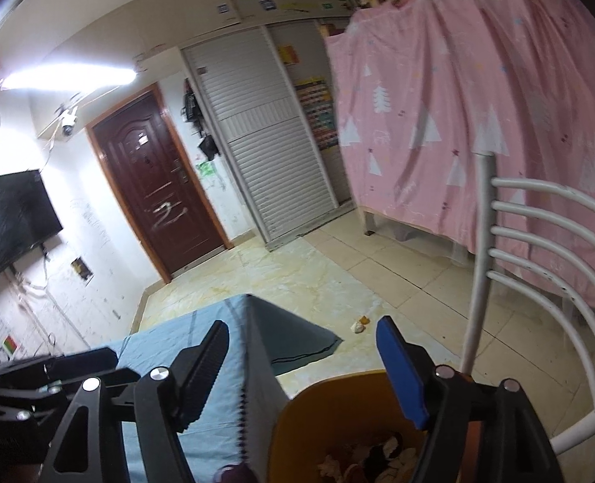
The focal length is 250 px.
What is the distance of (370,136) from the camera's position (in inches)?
55.46

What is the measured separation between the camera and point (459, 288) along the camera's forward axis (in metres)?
1.109

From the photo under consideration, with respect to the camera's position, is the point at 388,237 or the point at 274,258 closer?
the point at 388,237

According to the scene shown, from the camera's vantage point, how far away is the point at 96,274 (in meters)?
1.687

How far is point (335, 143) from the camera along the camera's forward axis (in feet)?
7.442

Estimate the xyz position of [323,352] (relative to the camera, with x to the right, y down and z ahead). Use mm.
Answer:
(48, 206, 437)

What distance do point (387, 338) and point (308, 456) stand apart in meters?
0.342

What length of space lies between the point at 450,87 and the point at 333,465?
1.338 metres

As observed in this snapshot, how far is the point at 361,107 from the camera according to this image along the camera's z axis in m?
1.380

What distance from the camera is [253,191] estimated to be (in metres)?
2.096

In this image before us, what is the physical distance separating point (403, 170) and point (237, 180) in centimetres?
130.8

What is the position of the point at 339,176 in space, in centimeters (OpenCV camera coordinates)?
(40.6, -63.4, 238.2)

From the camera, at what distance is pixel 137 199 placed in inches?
90.13

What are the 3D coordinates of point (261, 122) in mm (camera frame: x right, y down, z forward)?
(-301, -1004, 1944)

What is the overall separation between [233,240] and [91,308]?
5.538ft

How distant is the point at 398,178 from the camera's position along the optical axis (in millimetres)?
1337

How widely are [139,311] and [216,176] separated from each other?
1.605 meters

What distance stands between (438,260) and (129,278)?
283.0 centimetres

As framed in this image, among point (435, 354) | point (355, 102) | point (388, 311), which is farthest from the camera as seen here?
point (355, 102)

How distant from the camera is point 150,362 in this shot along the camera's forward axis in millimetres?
286

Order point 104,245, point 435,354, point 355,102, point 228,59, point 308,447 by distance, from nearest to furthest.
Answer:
point 308,447, point 435,354, point 355,102, point 228,59, point 104,245

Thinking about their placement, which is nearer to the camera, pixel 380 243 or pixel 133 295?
pixel 380 243

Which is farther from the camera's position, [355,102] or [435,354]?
[355,102]
